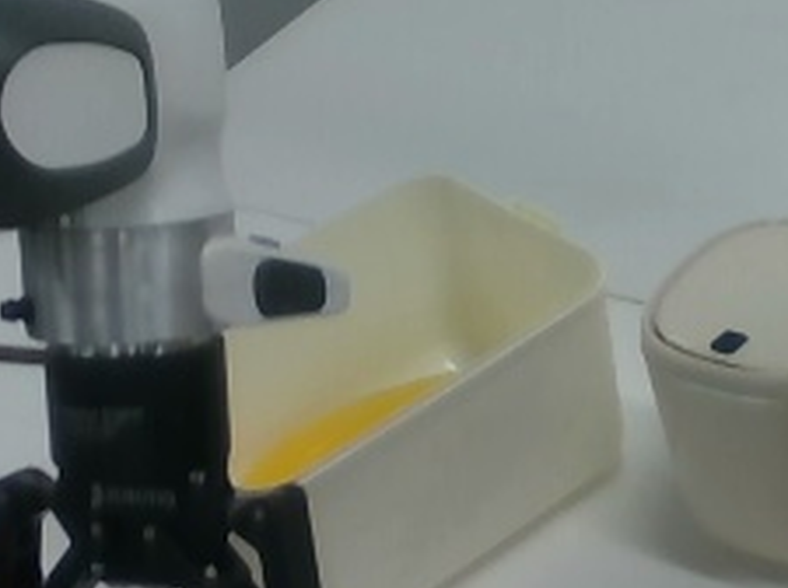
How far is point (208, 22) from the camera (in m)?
0.848
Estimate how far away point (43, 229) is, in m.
0.838
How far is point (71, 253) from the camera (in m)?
0.834
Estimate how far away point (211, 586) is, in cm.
86.7
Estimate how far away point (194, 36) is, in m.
0.839
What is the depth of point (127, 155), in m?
0.797
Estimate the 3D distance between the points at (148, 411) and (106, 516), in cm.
6.2
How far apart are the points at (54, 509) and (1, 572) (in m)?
0.041
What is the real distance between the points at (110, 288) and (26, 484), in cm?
12.4
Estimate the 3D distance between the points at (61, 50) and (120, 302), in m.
0.117
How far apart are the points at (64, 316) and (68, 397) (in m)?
0.036
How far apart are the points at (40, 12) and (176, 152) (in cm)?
9.5
